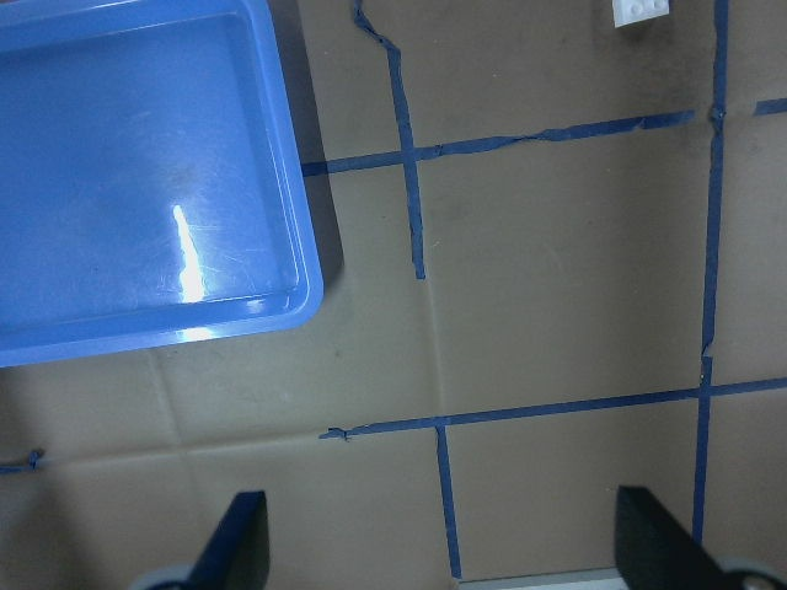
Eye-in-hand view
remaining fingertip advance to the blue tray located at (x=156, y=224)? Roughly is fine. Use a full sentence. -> The approach depth from the fingertips to the blue tray located at (x=156, y=224) is about 32 cm.
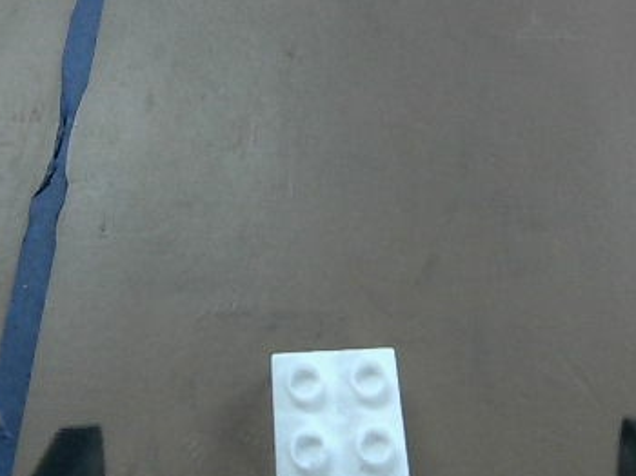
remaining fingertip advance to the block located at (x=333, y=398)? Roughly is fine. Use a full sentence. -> The approach depth from the fingertips to the block located at (x=333, y=398) is about 5 cm.
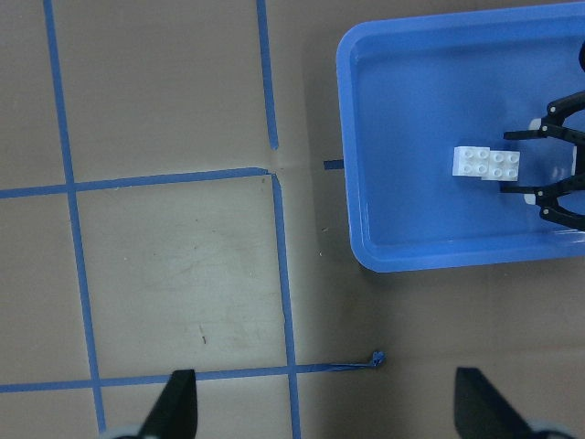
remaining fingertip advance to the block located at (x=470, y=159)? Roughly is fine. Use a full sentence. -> The approach depth from the fingertips to the block located at (x=470, y=159) is about 32 cm.
